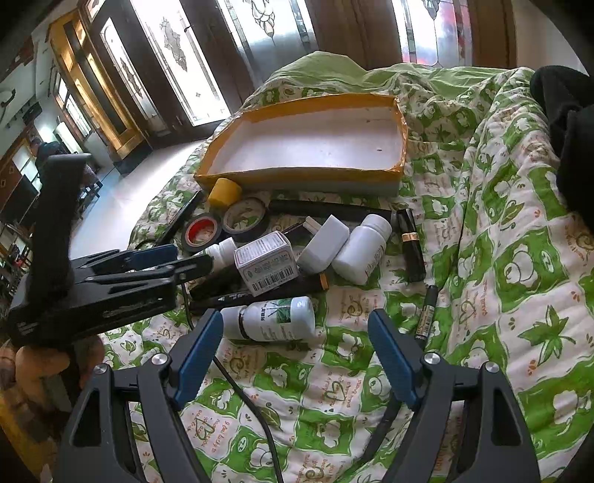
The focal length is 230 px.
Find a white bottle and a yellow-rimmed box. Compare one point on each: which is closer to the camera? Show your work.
White bottle: pixel (364, 249), depth ≈ 18.7 cm
Yellow-rimmed box: pixel (341, 143), depth ≈ 30.9 cm
Compare the depths: 18.7 < 30.9
Closer to the camera: white bottle
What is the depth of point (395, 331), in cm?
8.7
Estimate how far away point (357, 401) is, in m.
0.134
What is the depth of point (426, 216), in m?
0.209
